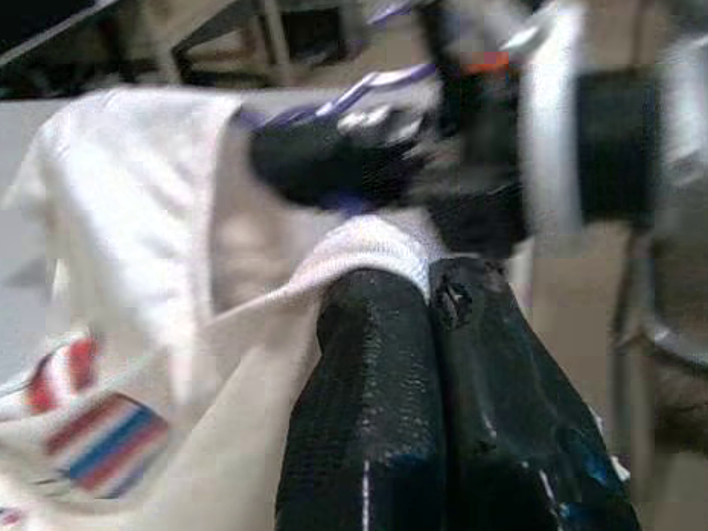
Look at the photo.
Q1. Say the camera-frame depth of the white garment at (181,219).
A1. Maybe 0.272 metres.

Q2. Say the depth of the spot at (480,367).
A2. Maybe 0.067 metres.

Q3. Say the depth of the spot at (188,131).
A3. Maybe 0.281 metres.

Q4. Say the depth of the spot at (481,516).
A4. Maybe 0.061 metres.

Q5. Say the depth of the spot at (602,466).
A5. Maybe 0.061 metres.

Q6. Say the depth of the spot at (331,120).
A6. Maybe 0.223 metres.

